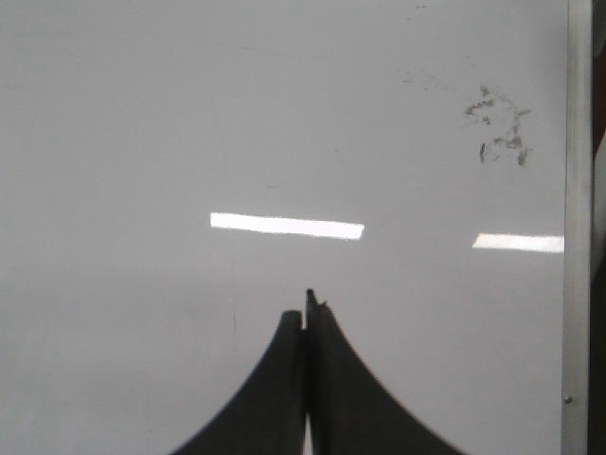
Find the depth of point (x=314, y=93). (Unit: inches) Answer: 13.3 inches
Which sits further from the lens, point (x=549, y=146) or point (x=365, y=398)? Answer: point (x=549, y=146)
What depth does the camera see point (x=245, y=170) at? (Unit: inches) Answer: 12.9 inches
